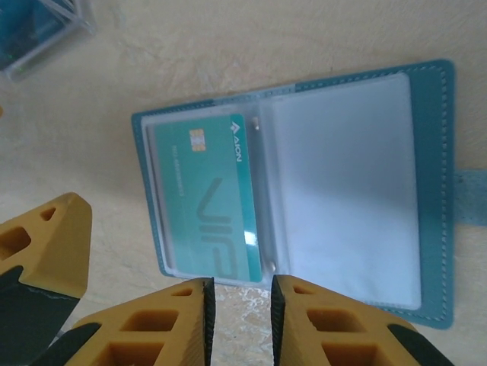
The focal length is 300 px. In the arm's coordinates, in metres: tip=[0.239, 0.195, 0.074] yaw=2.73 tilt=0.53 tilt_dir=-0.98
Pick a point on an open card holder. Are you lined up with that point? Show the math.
Open card holder: at (430, 191)
Going straight down, the gripper lands at: (296, 232)
Error right in the image ≈ 0.052 m
Error up in the image ≈ 0.025 m
Image right, in the arm's axes = (cos(yaw), sin(yaw)) = (cos(2.73), sin(2.73)) = (-0.916, 0.400)
Image up, in the arm's axes = (-sin(yaw), cos(yaw)) = (-0.400, -0.916)
Move = error right × image right + error up × image up = 0.052 × (-0.916, 0.400) + 0.025 × (-0.400, -0.916) = (-0.058, -0.002) m
New position = tip + move = (0.239, 0.195) + (-0.058, -0.002) = (0.181, 0.193) m
Length of the move = √((-0.058)² + (-0.002)²) = 0.058 m
Lined up (within 0.02 m)? 0.058 ≥ 0.02, so no
